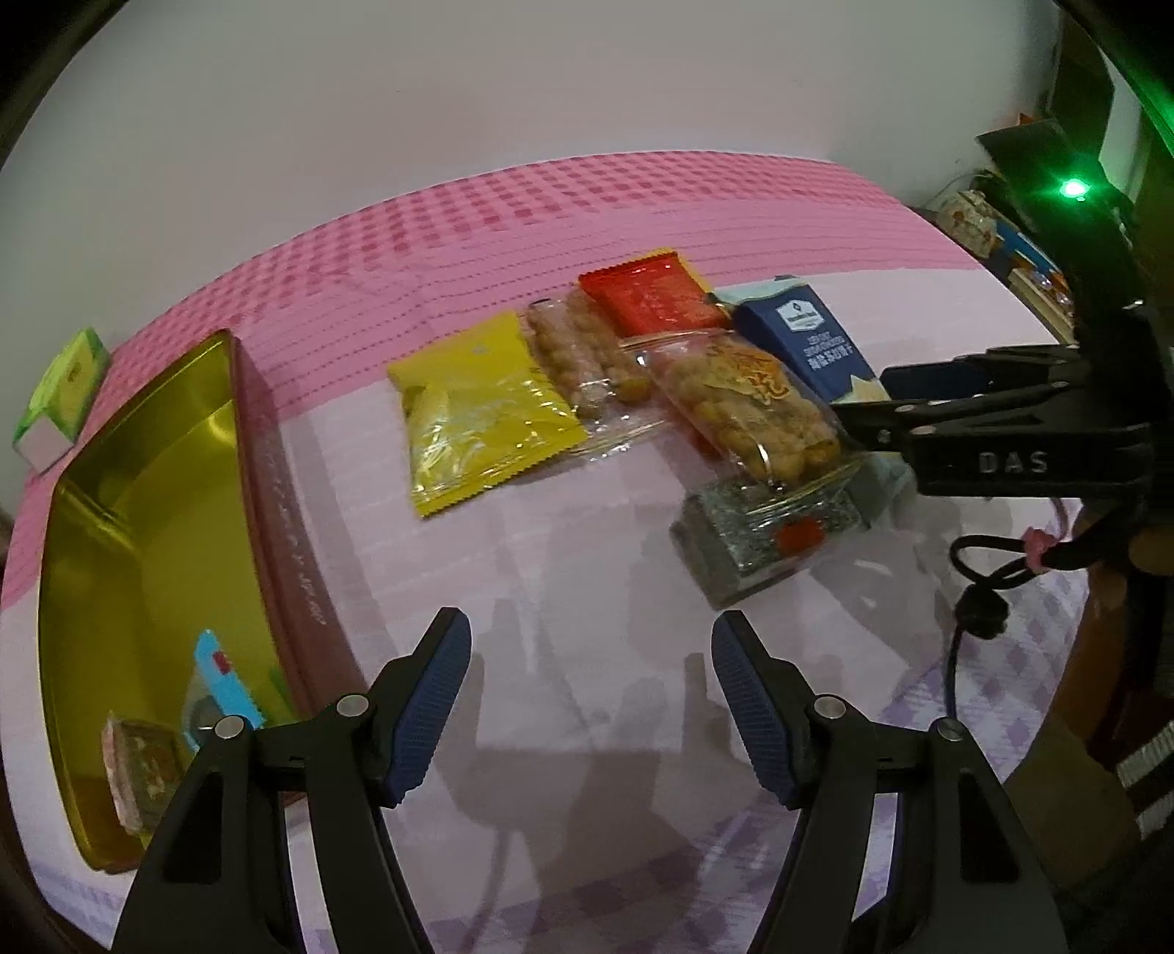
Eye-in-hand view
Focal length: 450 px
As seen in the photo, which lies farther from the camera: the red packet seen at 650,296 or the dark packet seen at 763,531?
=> the red packet
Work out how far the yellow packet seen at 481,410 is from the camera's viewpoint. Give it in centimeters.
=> 18.0 cm
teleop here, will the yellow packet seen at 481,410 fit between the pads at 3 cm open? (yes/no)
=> no
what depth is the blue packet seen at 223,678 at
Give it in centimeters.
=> 11.0 cm
